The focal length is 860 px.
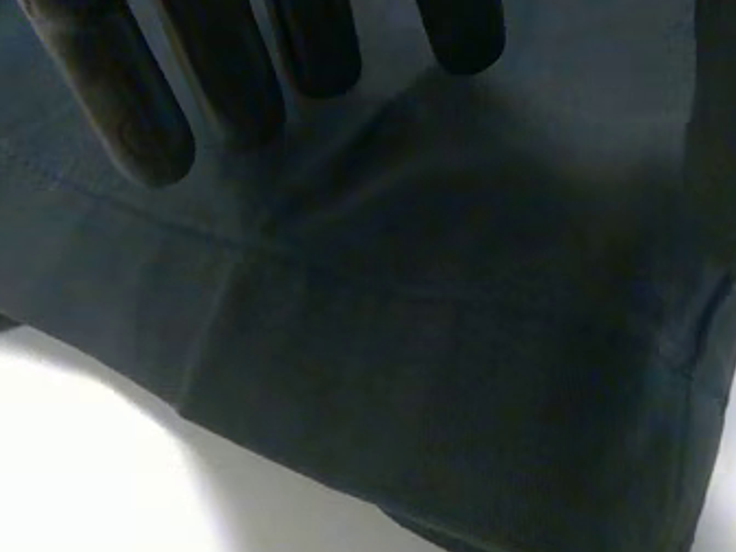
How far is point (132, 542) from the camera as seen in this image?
24.0 centimetres

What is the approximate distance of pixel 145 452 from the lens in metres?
0.252

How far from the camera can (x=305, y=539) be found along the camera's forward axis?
22.5 cm

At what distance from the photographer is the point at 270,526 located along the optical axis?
230mm

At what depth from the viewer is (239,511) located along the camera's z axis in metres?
0.235
